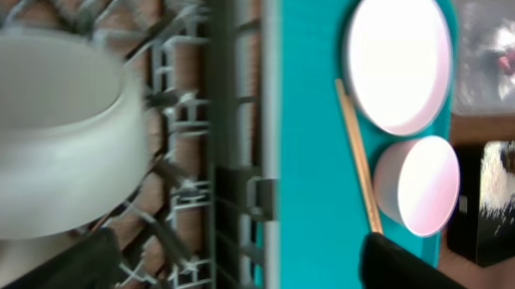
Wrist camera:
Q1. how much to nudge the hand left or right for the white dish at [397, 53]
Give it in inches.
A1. 7.9 inches to the right

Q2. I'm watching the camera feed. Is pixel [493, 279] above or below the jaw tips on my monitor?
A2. below

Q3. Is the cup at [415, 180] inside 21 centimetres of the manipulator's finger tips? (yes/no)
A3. no

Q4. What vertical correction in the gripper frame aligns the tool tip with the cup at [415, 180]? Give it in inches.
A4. 6.7 inches down

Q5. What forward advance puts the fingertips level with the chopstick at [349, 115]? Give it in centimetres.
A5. 27.6 centimetres

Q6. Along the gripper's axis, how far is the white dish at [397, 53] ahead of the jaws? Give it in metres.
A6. 0.340 metres

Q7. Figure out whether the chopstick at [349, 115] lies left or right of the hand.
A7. right

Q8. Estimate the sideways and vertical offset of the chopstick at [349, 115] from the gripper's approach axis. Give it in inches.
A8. 5.0 inches to the right, 3.0 inches down

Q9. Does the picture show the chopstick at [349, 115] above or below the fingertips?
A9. above

